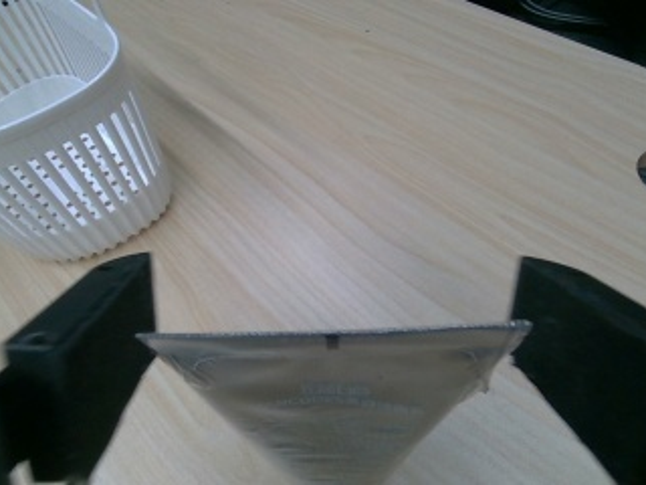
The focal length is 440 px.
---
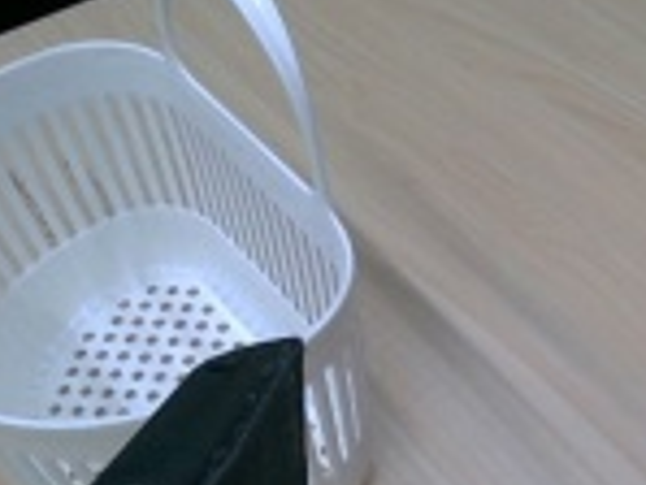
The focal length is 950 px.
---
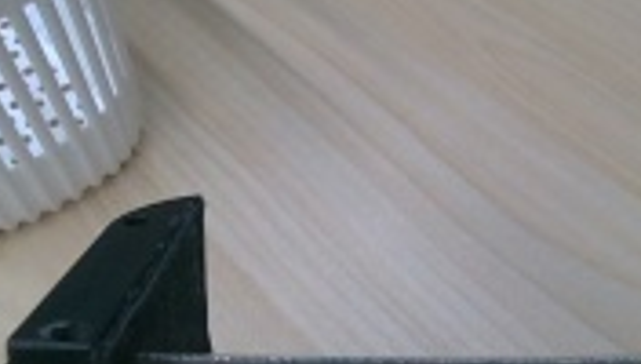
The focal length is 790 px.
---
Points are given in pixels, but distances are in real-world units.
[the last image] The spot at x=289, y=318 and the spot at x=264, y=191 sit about 4.9 cm from each other.
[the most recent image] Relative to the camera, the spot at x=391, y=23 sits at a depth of 31.3 cm.
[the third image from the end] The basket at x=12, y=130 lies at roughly 16.2 cm from the camera.
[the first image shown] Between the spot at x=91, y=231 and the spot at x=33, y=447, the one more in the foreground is the spot at x=33, y=447.
